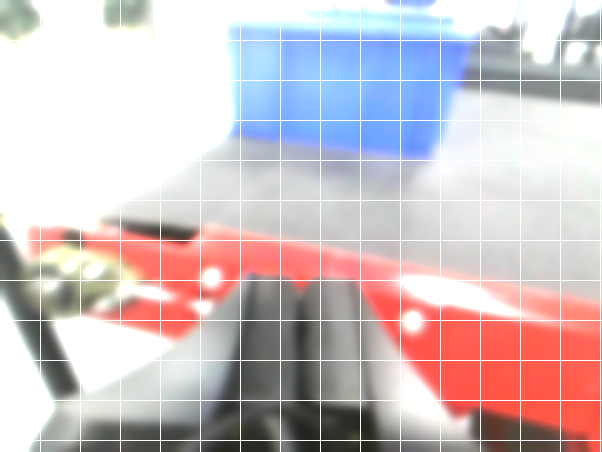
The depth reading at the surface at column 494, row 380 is 34.3 cm.
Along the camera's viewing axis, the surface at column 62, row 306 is 39.7 cm out.
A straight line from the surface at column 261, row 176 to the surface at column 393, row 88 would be 21.7 cm long.
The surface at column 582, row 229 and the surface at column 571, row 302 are 16.1 cm apart.
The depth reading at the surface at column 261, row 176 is 57.9 cm.
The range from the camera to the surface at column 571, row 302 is 35.3 cm.
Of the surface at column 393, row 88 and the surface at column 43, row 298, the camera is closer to the surface at column 43, row 298.
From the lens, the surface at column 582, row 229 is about 47.9 cm away.
